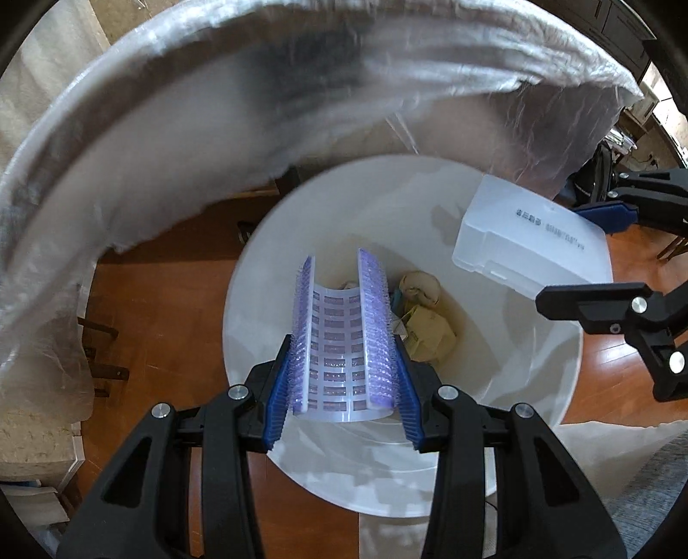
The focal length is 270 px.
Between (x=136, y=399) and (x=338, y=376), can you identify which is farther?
(x=136, y=399)

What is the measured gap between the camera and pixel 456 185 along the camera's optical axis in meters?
0.207

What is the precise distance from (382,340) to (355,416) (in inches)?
1.19

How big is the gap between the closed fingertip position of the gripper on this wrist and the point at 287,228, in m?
0.128

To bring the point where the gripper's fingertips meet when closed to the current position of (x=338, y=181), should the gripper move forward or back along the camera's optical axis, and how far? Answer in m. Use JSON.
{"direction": "forward", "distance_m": 0.085}

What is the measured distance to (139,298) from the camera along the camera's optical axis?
3.063 ft

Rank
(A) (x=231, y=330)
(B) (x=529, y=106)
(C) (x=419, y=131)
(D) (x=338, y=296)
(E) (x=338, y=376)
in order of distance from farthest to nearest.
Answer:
(C) (x=419, y=131) > (B) (x=529, y=106) > (A) (x=231, y=330) > (D) (x=338, y=296) > (E) (x=338, y=376)

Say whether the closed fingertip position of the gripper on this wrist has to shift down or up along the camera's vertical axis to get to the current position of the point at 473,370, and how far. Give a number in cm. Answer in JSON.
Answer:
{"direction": "down", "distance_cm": 7.1}

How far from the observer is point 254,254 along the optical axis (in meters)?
0.200

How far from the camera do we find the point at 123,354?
33.71 inches

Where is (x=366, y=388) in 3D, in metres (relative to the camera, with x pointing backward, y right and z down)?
(-0.085, 0.007, 0.036)

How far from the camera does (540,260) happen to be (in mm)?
88

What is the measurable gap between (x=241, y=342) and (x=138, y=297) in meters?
1.145

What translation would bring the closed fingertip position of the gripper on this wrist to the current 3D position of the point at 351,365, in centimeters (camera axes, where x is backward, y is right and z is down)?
(3.6, 0.3, -0.4)

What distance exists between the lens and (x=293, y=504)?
0.622 metres

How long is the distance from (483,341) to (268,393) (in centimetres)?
27.8

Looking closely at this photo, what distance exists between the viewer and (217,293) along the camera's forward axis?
36.01 inches

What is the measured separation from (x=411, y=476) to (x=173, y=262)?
3.788ft

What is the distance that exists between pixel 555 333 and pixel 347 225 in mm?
220

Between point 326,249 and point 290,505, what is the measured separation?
856 mm

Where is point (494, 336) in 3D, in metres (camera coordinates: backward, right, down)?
(-0.256, 0.167, 0.061)

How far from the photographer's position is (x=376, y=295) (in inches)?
4.40

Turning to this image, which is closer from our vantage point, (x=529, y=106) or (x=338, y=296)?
(x=338, y=296)

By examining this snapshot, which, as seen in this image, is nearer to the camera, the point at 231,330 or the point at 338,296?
the point at 338,296

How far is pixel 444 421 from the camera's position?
0.064 metres

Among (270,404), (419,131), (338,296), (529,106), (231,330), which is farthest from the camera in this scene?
(419,131)

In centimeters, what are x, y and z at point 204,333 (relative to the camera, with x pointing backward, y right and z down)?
(-87.4, -51.8, 19.1)
